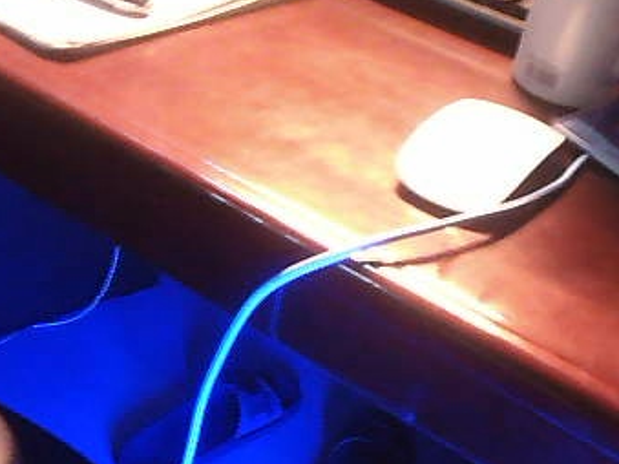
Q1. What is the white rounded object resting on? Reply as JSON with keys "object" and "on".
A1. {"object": "white rounded object", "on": "desk"}

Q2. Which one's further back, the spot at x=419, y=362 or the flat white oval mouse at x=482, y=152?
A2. the flat white oval mouse at x=482, y=152

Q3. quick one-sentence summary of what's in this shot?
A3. A reddish-brown desk with a white mouse-like object on it, a cable running over the front edge, and a blue-lit area underneath.

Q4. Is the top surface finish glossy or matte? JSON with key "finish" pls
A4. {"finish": "glossy"}

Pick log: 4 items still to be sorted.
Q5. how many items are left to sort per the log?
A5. There are 4 items left to sort.

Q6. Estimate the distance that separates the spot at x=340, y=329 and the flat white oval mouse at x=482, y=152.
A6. ~4.7 inches

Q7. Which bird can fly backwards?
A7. The hummingbird

